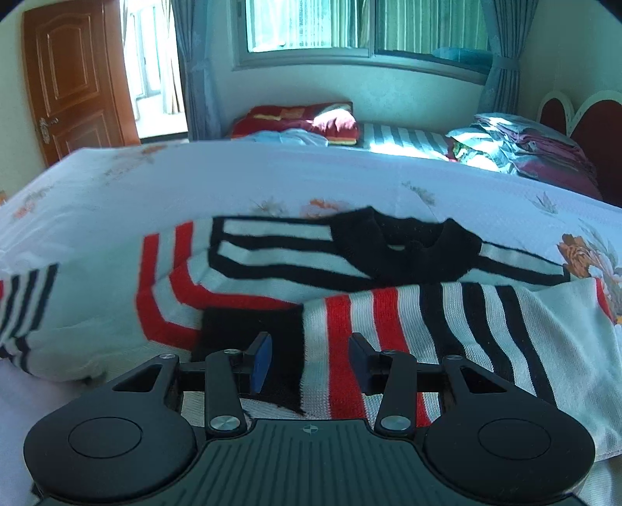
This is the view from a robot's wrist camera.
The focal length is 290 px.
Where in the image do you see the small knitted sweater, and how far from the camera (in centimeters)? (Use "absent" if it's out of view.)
[271, 268], 25 centimeters
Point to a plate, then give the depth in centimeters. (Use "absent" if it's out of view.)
absent
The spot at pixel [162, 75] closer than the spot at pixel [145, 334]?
no
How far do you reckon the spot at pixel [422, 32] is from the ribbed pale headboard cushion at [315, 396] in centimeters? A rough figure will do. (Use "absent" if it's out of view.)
absent
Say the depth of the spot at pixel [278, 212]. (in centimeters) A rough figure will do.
33 centimeters
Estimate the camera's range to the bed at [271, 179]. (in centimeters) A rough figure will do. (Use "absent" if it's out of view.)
38 centimeters
